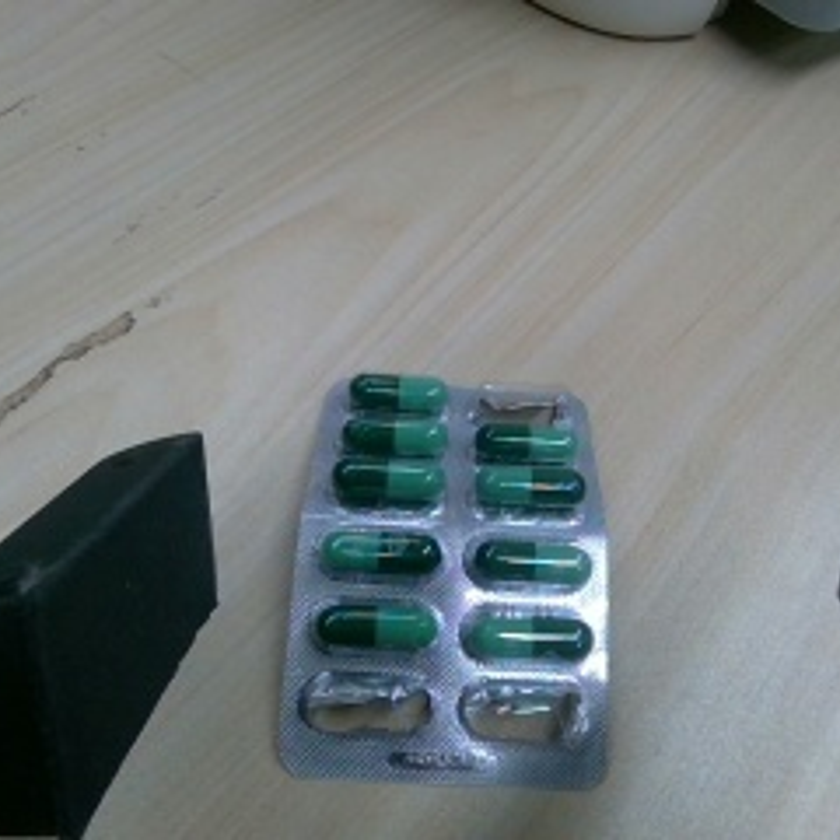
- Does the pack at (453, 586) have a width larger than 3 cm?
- yes
